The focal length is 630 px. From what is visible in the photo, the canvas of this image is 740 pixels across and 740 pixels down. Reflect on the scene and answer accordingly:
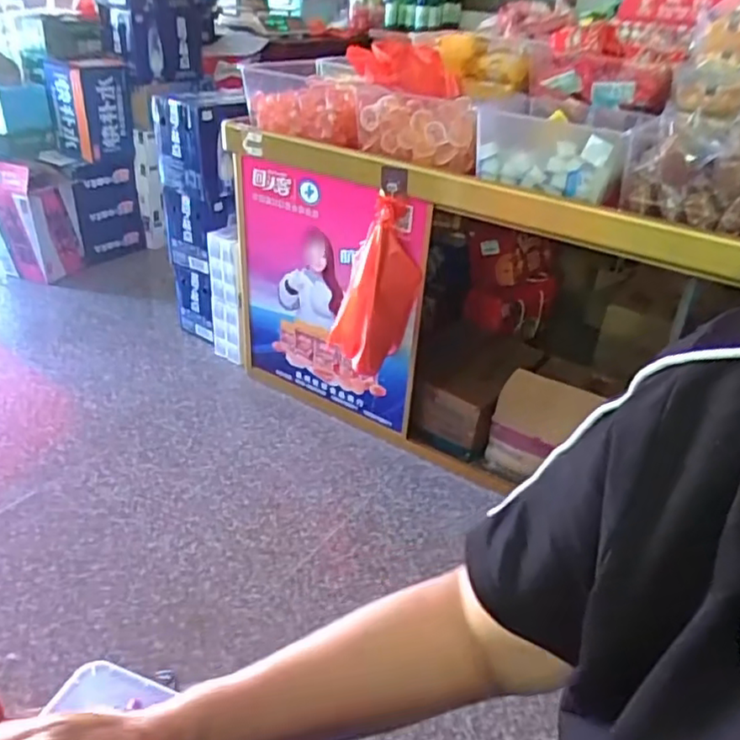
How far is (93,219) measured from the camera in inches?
105.26

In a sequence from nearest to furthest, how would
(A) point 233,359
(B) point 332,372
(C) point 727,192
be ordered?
1. (C) point 727,192
2. (B) point 332,372
3. (A) point 233,359

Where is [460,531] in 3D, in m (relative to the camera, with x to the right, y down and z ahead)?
(0.211, 0.378, 1.461)

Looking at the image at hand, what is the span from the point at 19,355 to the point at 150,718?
2046 mm

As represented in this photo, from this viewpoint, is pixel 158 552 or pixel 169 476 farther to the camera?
pixel 169 476

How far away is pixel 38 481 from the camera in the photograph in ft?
5.09

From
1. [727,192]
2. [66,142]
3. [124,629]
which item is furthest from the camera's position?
[66,142]

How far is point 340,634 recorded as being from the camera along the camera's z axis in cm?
40.2

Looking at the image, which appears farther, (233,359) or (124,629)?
(233,359)

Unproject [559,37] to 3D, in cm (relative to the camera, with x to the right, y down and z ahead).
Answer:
(47.2, -82.7, 155.6)

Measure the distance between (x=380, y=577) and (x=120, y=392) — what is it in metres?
1.04

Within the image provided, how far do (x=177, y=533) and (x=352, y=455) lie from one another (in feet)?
1.65

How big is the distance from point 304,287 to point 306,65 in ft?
1.86

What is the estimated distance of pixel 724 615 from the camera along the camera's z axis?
203 millimetres

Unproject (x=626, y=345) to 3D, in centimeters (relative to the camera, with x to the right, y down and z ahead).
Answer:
(84.4, -8.2, 206.2)

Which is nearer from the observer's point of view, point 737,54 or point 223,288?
point 737,54

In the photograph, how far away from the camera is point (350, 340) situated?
4.928 feet

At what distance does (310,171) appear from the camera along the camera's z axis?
153.4 cm

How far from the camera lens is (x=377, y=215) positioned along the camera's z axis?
4.659 ft

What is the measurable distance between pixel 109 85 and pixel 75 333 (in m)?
0.99

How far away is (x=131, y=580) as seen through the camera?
130.2cm

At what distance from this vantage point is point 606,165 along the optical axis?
1.15m

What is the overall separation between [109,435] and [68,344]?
0.63m
